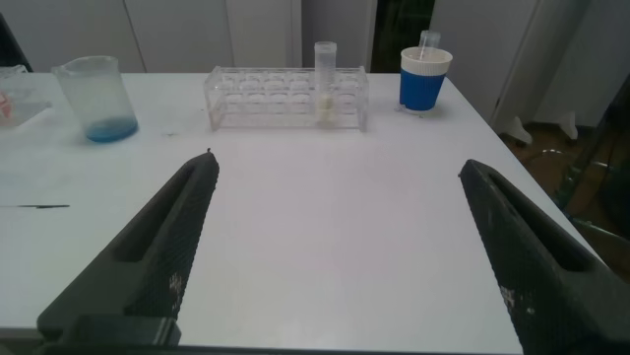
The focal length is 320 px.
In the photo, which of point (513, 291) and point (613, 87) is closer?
point (513, 291)

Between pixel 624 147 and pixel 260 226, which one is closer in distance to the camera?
pixel 260 226

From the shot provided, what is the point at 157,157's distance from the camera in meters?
0.434

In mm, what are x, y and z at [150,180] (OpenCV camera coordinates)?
(-202, 0, 396)

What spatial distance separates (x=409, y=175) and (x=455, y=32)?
1331 mm

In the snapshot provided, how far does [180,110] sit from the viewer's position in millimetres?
544

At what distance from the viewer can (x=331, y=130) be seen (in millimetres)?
485

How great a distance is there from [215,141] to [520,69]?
1531 millimetres

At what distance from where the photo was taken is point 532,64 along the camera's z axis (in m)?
1.489

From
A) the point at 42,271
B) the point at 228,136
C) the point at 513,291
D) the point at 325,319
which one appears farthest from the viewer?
the point at 228,136

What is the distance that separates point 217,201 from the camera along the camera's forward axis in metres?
0.366

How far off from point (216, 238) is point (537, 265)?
29.2 centimetres

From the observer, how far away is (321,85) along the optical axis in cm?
47.0

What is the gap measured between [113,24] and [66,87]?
1104 millimetres

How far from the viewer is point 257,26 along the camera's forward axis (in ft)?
3.854

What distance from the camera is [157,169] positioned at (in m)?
0.414

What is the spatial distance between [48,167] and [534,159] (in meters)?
1.853

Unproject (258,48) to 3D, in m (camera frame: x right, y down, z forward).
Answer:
(-0.207, -0.508, 1.226)

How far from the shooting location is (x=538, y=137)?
5.741 feet

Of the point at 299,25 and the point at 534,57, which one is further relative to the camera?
the point at 534,57

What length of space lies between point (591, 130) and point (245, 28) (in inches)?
74.81

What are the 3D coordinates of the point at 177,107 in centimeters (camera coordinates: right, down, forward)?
(-23.4, -12.7, 55.4)

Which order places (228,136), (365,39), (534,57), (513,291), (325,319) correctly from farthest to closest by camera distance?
1. (534,57)
2. (365,39)
3. (228,136)
4. (325,319)
5. (513,291)
